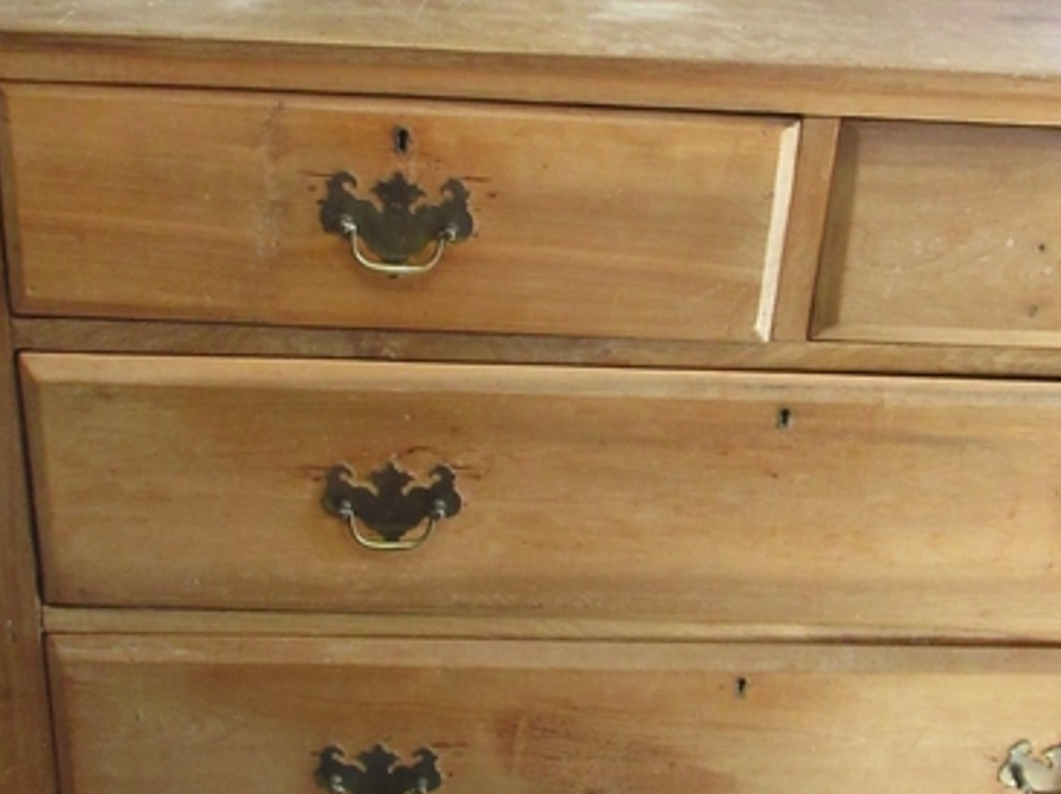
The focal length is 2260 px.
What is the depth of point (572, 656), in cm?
156.8
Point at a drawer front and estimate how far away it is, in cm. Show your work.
Pixel: (288, 181)
Opposite edges: (10, 198), (781, 233)
Size in pixels = sqrt((781 - 10)^2 + (233 - 198)^2) = 772 px
True size: about 48.3 cm
Depth = focal length * true size / size in pixels = 2260 * 48.3 / 772 = 141.4 cm
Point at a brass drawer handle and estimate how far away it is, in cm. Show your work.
Pixel: (395, 221)
Opposite edges: (320, 215), (473, 230)
Size in pixels = sqrt((473 - 320)^2 + (230 - 215)^2) = 154 px
True size: about 9.6 cm
Depth = focal length * true size / size in pixels = 2260 * 9.6 / 154 = 140.9 cm
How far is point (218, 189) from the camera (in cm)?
139.9
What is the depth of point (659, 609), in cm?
155.6
